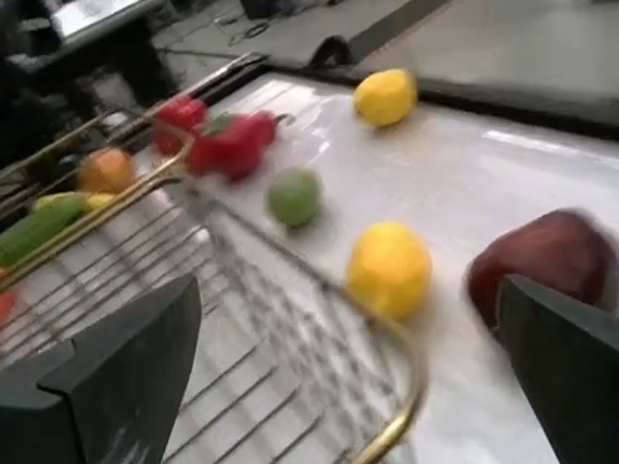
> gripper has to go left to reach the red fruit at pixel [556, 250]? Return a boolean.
false
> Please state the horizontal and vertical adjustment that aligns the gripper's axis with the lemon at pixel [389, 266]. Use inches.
Aligning the claw with the lemon at pixel [389, 266] in gripper coordinates takes 1.4 inches to the right and 2.5 inches down.
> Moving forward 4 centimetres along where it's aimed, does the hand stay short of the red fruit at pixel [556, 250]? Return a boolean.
true
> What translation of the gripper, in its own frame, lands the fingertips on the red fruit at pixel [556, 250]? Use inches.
You'd move 4.1 inches to the right, 1.4 inches down and 4.1 inches forward.
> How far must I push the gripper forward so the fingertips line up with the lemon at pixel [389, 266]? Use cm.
Around 14.6 centimetres to go.
